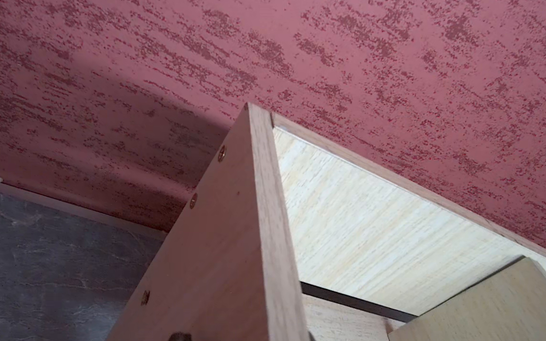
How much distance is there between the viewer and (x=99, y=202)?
18.71 inches

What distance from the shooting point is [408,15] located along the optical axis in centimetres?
35.7

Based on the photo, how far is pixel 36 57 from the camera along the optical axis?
327 millimetres

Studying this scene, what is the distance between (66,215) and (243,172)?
0.426 meters

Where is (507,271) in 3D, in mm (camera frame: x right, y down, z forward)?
(147, 60, 221)

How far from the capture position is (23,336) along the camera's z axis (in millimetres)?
319

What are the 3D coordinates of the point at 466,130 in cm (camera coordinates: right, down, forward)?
(26.5, -5.2, 47.6)

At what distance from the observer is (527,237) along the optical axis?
0.679m

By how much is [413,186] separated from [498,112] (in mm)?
373

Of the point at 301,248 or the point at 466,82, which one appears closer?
the point at 301,248

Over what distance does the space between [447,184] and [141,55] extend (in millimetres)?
490

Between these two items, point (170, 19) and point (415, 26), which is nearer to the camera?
point (170, 19)

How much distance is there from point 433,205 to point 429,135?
33.1 cm

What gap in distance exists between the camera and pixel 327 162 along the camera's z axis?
5.88 inches

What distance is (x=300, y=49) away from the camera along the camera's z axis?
1.197ft

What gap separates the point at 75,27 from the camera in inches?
12.36

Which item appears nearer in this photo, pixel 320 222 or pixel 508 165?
pixel 320 222

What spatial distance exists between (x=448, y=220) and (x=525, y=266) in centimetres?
7.2

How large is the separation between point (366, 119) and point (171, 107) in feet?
0.835

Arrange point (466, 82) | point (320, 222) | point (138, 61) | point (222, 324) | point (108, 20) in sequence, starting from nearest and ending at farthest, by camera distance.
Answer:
point (222, 324)
point (320, 222)
point (108, 20)
point (138, 61)
point (466, 82)

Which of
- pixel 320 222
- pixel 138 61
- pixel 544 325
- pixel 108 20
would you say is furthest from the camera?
pixel 138 61

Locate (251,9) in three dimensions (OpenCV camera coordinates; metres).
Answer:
(-0.024, -0.156, 0.329)

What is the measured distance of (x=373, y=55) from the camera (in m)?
0.381
